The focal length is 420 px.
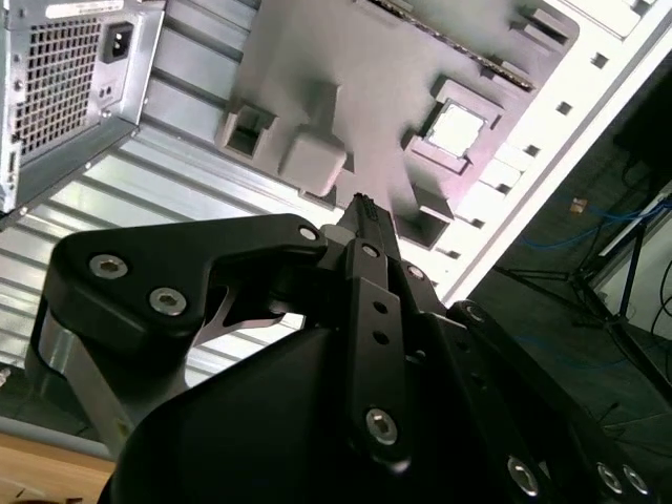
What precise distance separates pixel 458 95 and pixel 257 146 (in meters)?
0.158

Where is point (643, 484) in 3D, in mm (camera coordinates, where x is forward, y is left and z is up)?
(85, -63, -48)

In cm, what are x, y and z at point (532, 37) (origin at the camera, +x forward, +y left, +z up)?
(28.4, -13.7, 14.6)

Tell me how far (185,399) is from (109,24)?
282 millimetres

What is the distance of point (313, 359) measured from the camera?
82 millimetres

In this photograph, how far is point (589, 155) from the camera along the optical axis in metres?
1.236

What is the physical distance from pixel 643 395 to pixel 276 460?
230.7cm

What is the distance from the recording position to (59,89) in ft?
0.767

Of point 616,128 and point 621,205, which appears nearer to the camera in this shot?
point 616,128

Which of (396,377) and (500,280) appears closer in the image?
(396,377)

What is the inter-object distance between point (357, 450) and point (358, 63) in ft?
1.008

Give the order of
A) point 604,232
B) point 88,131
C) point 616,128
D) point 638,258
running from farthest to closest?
point 604,232, point 638,258, point 616,128, point 88,131

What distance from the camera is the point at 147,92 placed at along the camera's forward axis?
33.6 cm

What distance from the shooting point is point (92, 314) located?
0.071 m

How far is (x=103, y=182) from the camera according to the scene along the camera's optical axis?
1.241 ft

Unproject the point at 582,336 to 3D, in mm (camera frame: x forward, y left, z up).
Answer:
(1610, -966, -343)

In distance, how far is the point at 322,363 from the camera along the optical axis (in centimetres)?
8.2

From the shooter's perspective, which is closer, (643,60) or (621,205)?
(643,60)

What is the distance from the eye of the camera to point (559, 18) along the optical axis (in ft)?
0.924

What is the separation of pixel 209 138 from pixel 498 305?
1406 millimetres

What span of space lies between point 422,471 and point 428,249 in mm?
301

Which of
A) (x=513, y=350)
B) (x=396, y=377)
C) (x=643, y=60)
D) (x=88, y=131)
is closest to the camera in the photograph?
(x=396, y=377)

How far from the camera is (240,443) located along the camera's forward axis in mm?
60
